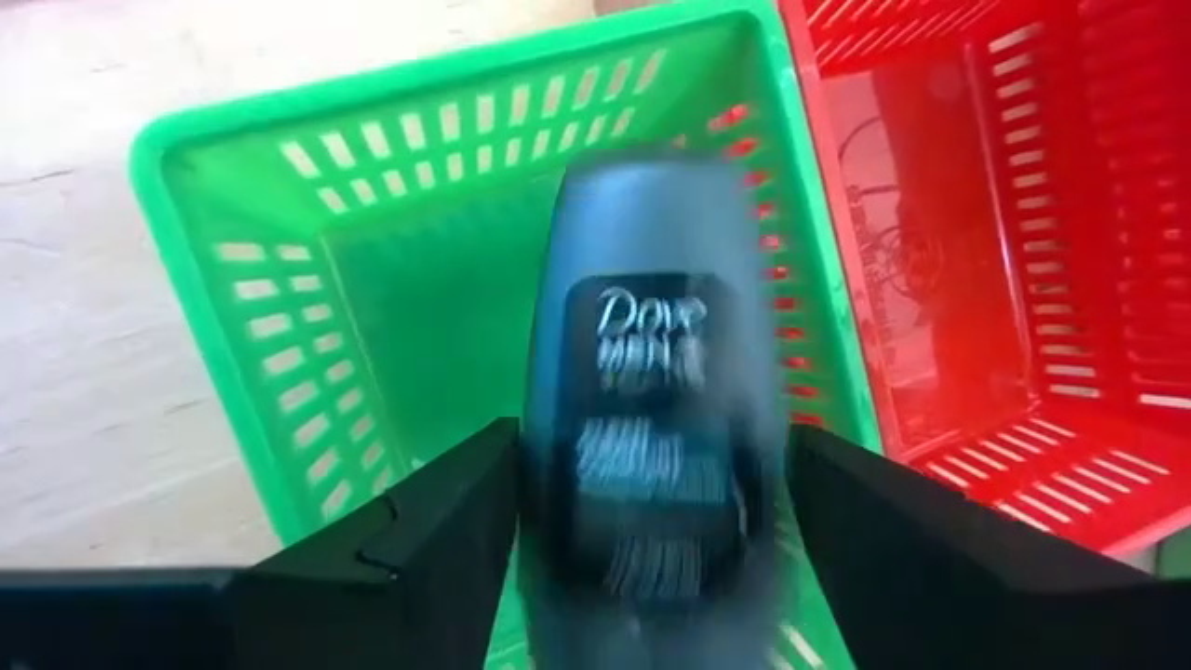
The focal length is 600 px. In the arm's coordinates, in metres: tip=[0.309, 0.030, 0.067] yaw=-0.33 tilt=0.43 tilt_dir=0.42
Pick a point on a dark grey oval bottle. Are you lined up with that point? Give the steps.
Dark grey oval bottle: at (650, 373)
Going straight down, the gripper lands at: (656, 445)
Offset right in the image ≈ -0.009 m
Offset up in the image ≈ 0.016 m
Image right, in the arm's axes = (cos(yaw), sin(yaw)) = (cos(-0.33), sin(-0.33)) = (0.946, -0.324)
Image up, in the arm's axes = (-sin(yaw), cos(yaw)) = (0.324, 0.946)
Move = offset right * image right + offset up * image up = -0.009 * (0.946, -0.324) + 0.016 * (0.324, 0.946) = (-0.003, 0.018) m
New position = tip + move = (0.309, 0.030) + (-0.003, 0.018) = (0.306, 0.048) m
Length of the move = sqrt((-0.003)^2 + 0.018^2) = 0.018 m
Lined up (within 0.02 m)? 0.018 < 0.02, so yes
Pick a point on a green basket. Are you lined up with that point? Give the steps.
Green basket: at (335, 242)
Going straight down, the gripper lands at: (656, 445)
Offset right in the image ≈ -0.058 m
Offset up in the image ≈ 0.042 m
Image right, in the arm's axes = (cos(yaw), sin(yaw)) = (cos(-0.33), sin(-0.33)) = (0.946, -0.324)
Image up, in the arm's axes = (-sin(yaw), cos(yaw)) = (0.324, 0.946)
Move = offset right * image right + offset up * image up = -0.058 * (0.946, -0.324) + 0.042 * (0.324, 0.946) = (-0.041, 0.059) m
New position = tip + move = (0.309, 0.030) + (-0.041, 0.059) = (0.268, 0.089) m
Length of the move = sqrt((-0.041)^2 + 0.059^2) = 0.072 m
Lined up (within 0.02 m)? 0.072 >= 0.02, so no
